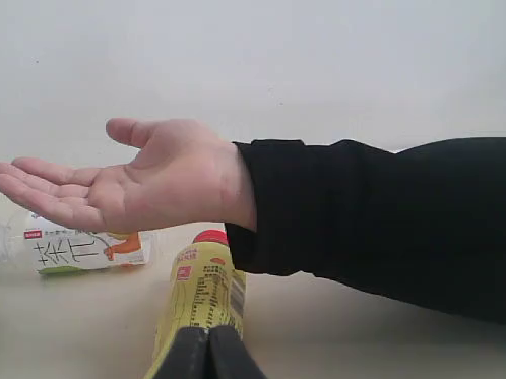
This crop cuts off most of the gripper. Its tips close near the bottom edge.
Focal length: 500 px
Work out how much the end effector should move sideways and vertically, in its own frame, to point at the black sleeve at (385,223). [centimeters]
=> Right by 10.2 cm, down by 2.2 cm
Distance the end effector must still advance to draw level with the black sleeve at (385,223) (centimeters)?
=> 15.9 cm
